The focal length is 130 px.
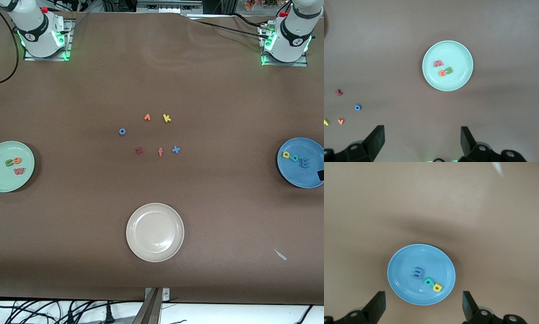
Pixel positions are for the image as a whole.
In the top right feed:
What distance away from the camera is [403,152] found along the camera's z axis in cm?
64.0

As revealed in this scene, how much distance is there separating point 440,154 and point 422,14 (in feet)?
2.078

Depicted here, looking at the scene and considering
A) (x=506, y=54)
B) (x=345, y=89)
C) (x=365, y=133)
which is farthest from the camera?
(x=365, y=133)

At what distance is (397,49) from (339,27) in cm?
23.4

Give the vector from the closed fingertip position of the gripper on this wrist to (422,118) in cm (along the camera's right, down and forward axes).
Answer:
(-3.5, 10.7, 42.7)

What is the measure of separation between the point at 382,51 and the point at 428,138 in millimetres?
442

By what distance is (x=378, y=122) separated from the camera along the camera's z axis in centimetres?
60.1

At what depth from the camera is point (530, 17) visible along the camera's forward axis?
47.9 cm

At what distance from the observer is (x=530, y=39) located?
0.498m

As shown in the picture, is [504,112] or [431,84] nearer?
[431,84]

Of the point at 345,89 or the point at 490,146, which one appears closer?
the point at 345,89

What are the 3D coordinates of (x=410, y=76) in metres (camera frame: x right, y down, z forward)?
(-0.090, -0.020, 0.545)

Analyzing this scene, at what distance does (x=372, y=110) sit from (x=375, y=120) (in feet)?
0.169

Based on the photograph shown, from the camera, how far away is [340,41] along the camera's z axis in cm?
51.3

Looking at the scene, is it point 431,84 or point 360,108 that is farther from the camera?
point 360,108

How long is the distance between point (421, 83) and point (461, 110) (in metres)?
0.215

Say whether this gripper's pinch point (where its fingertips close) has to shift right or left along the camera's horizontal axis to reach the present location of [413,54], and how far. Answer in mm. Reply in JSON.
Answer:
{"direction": "left", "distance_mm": 63}

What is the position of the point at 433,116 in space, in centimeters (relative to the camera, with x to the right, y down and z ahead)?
(0.4, 15.9, 58.8)

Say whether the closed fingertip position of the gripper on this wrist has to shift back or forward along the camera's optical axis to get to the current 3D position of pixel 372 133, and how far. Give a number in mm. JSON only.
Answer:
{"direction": "back", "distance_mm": 36}

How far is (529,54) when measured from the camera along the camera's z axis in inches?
20.16

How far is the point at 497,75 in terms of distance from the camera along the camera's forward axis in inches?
21.05

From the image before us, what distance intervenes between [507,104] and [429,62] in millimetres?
387

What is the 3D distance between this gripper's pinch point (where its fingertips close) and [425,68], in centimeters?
37.4

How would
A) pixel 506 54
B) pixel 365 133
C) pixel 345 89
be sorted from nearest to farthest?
pixel 506 54 → pixel 345 89 → pixel 365 133

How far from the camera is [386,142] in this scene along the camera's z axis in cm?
62.9

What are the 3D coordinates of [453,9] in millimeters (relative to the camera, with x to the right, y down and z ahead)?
(77, -265, 478)

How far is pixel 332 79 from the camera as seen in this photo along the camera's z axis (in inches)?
21.79
